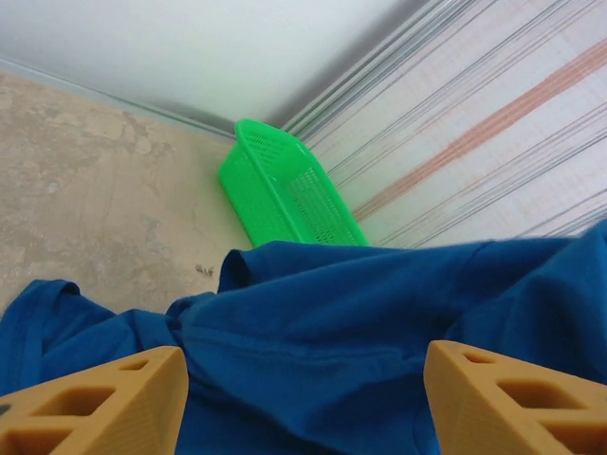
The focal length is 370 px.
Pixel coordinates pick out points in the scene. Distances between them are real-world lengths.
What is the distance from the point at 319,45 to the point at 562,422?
2.671ft

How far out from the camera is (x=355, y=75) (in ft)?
2.575

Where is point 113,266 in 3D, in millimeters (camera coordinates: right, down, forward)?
(-194, 43, 383)

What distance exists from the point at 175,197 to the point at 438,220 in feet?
1.601

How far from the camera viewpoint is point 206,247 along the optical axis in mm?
515

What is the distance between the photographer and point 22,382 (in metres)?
0.252

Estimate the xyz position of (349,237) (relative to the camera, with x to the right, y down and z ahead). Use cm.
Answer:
(10.1, 2.5, 75.0)

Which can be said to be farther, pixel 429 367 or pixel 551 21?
pixel 551 21

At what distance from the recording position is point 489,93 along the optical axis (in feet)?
2.227

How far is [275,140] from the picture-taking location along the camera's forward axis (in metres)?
0.718

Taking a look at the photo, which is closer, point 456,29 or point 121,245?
point 121,245

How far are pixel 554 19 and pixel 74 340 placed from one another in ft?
2.729

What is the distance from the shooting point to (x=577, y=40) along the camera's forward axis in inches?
24.25

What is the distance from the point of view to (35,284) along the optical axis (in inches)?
12.02

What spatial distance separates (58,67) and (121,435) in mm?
639

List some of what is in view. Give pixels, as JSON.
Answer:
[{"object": "t-shirt", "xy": [379, 313]}]

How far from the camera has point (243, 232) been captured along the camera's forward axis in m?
0.608

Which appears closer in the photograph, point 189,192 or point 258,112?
point 189,192
